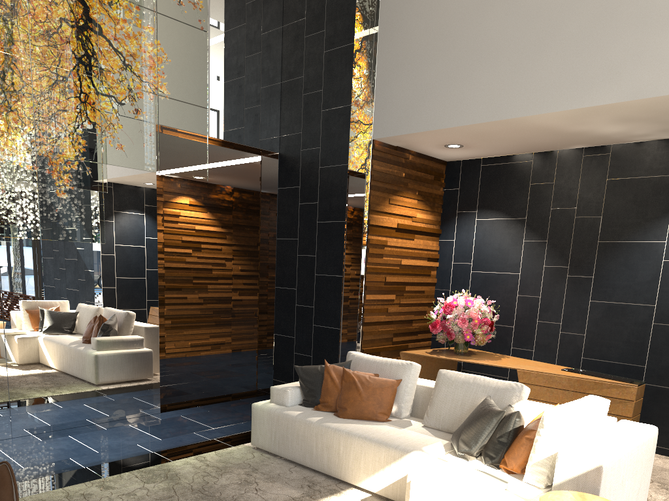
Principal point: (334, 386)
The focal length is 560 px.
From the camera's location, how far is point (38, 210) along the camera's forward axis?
383cm

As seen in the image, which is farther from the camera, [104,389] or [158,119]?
[104,389]

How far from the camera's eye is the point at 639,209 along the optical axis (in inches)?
201

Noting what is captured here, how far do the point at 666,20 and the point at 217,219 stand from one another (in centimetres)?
696

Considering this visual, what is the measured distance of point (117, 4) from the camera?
13.0 ft

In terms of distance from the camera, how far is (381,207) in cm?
570

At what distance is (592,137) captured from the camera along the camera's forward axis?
4.98 meters

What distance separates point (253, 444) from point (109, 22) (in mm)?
3295

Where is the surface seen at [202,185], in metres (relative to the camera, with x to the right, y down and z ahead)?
(-2.10, -3.20, 9.00)

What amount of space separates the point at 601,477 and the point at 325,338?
3803 millimetres

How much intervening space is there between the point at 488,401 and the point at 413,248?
294 cm

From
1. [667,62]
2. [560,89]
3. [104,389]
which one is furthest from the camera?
[104,389]

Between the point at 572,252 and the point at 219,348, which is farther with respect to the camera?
the point at 219,348

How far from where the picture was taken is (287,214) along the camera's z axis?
21.0 ft

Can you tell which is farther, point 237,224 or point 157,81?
point 237,224

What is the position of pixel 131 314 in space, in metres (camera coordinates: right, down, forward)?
(-1.95, -0.69, 5.42)

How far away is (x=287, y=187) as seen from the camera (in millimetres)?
6343

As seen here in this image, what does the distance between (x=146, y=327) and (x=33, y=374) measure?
1.12 meters

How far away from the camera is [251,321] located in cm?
1020

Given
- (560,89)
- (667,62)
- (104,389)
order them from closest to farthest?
(667,62) < (560,89) < (104,389)

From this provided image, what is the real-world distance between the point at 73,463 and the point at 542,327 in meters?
4.59

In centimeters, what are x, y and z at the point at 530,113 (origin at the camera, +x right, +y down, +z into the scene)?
(153, -213, 440)

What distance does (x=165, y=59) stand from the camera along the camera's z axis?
4.29 meters
